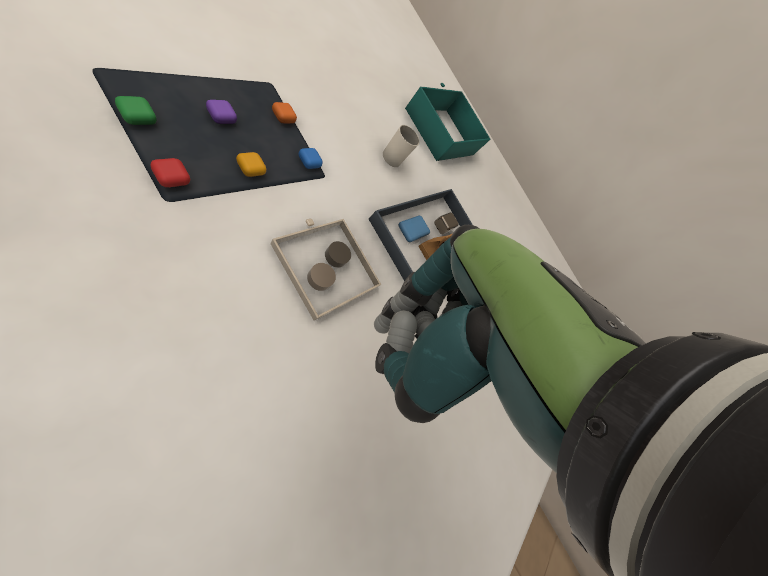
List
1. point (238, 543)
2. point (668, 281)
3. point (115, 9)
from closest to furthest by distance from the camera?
point (238, 543) → point (115, 9) → point (668, 281)

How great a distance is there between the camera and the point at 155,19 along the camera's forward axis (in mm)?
373

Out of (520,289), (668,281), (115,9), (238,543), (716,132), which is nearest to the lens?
(520,289)

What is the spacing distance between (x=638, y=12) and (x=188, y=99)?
96.3cm

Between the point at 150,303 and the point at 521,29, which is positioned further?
the point at 521,29

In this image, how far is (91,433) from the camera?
22.2 cm

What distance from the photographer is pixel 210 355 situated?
280 millimetres

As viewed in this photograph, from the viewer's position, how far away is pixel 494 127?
0.94 m

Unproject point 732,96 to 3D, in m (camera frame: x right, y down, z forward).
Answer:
(0.744, -0.409, 0.601)

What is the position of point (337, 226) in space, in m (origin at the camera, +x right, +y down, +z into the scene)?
(-0.069, -0.091, 0.418)

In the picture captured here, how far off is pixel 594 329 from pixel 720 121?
37.78 inches

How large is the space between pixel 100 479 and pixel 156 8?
1.822ft

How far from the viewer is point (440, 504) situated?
0.36 metres

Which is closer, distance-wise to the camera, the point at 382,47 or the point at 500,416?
the point at 500,416

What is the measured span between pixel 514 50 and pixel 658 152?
0.48m

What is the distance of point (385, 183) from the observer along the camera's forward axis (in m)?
0.51

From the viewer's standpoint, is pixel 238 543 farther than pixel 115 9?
No

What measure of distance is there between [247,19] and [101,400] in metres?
0.58

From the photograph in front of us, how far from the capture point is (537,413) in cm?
7.0

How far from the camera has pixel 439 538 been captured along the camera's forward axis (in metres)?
0.34

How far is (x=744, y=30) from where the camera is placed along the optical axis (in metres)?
0.56

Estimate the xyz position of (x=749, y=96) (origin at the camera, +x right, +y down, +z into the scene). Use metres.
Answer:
(0.762, -0.399, 0.587)

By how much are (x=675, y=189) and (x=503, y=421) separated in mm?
753
